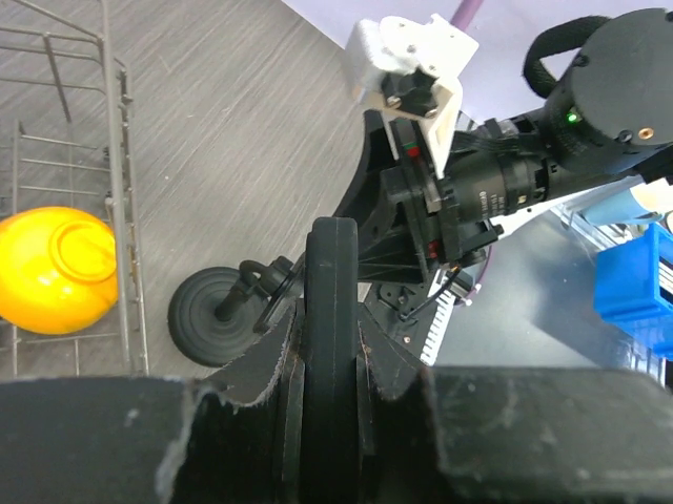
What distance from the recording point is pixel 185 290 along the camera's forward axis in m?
0.447

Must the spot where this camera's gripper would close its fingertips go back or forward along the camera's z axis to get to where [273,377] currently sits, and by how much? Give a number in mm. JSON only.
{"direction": "back", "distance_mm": 75}

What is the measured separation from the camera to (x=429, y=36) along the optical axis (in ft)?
0.628

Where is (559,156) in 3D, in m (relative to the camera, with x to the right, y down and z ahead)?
(0.116, -0.051, 0.214)

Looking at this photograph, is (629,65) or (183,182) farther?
(183,182)

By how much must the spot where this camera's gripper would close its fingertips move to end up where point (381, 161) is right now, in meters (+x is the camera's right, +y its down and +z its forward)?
(0.031, -0.076, 0.109)

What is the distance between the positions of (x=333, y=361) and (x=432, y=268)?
0.202 m

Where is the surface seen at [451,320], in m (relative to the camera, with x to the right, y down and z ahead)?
(0.165, 0.096, 0.596)

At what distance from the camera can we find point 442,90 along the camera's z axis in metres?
0.185

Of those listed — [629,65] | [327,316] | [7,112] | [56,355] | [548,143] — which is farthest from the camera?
[7,112]

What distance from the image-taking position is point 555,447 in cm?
3.0

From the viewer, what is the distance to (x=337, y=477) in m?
0.083

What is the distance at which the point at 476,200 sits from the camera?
241mm

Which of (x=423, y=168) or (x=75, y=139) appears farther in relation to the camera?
(x=75, y=139)

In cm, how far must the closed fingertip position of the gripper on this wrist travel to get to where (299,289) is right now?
13.9

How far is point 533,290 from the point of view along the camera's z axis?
0.684 m

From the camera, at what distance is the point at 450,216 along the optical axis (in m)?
0.229

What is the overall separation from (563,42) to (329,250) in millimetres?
171

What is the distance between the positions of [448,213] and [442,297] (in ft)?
1.303

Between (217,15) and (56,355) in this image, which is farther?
(217,15)

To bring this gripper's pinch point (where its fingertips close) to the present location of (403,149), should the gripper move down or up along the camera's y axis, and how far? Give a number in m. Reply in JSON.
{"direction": "up", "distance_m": 0.076}

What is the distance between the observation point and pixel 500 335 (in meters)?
0.624

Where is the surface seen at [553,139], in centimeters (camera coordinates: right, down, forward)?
(10.9, -5.8, 20.6)

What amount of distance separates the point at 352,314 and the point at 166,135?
0.486 meters

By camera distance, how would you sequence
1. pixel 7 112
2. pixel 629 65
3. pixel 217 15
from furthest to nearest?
pixel 217 15 → pixel 7 112 → pixel 629 65
